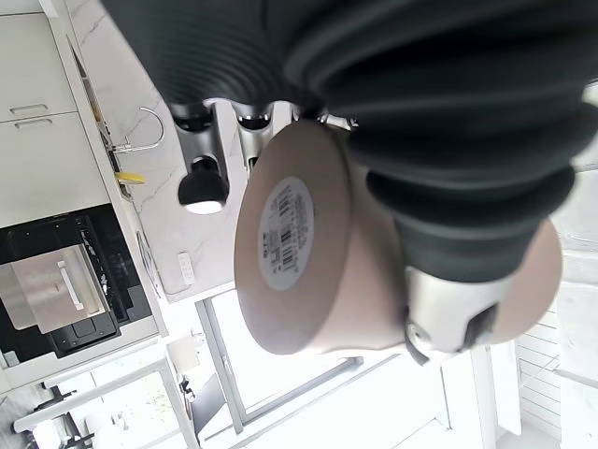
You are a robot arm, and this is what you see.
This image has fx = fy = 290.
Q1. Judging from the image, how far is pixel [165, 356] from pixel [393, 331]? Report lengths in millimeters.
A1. 1692 millimetres.

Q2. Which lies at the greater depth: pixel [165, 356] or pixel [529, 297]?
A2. Pixel [165, 356].

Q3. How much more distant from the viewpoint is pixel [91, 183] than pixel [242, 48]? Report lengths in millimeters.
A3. 1206 millimetres.

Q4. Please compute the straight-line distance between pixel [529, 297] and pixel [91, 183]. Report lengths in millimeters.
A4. 1569 millimetres.

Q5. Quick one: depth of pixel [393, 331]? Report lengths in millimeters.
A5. 91 millimetres.

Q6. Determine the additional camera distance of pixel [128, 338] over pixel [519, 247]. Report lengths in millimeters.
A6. 1316 millimetres.

